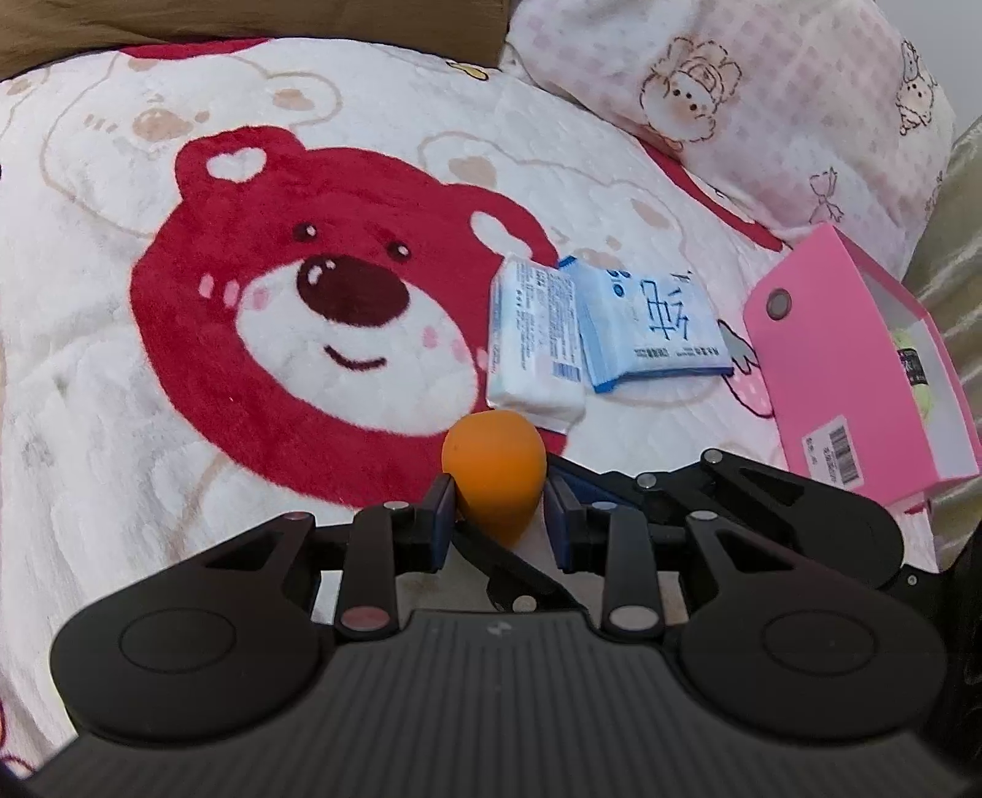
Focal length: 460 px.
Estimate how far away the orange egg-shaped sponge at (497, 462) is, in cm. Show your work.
Physical size ~ 4.0 cm
Opposite edges: (464, 515), (525, 419)
Apparent size = sqrt((525 - 464)**2 + (515 - 419)**2) = 114 px
Depth = focal length * physical size / apparent size = 460 * 4.0 / 114 = 16.1 cm
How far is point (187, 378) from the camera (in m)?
0.151
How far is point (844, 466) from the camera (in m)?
0.229
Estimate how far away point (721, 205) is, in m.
0.421
